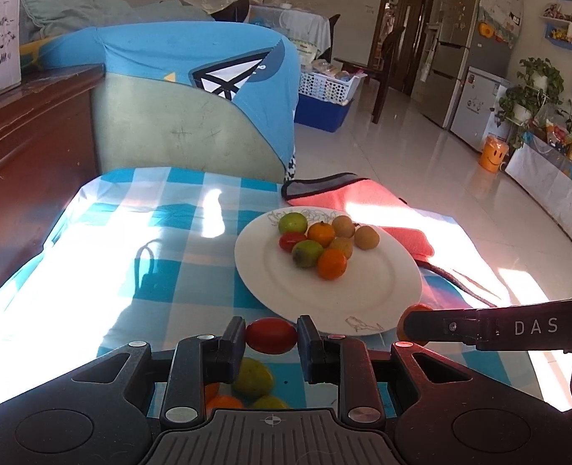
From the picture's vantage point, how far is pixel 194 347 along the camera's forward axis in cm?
9.0

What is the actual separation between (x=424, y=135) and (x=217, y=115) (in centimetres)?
234.4

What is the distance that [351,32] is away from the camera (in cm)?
388.8

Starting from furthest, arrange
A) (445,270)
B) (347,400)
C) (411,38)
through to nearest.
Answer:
1. (411,38)
2. (445,270)
3. (347,400)

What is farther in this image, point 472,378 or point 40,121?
point 40,121

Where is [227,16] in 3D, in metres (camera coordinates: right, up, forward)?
(-0.356, 1.374, 1.614)

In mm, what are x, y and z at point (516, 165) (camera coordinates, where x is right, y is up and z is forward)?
(1806, 546, 1921)

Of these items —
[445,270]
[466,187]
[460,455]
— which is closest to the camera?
[460,455]

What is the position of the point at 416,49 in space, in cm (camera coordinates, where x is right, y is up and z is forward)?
(193.0, 270.0, 374.1)

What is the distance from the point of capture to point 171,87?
1.277 ft

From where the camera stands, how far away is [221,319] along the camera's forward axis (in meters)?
0.258

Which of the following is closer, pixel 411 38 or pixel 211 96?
pixel 211 96

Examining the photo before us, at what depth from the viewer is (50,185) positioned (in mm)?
302

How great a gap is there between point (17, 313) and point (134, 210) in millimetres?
205

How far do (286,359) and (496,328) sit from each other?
17.0cm

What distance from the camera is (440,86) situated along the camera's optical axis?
2.754 meters

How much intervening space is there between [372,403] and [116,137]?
0.496 metres

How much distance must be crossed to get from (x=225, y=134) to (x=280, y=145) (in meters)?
0.085

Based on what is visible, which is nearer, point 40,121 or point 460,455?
point 460,455

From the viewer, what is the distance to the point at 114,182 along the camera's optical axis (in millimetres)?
415

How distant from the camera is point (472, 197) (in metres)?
1.504

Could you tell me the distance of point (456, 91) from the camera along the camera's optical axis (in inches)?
98.56

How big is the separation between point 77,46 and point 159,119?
191mm
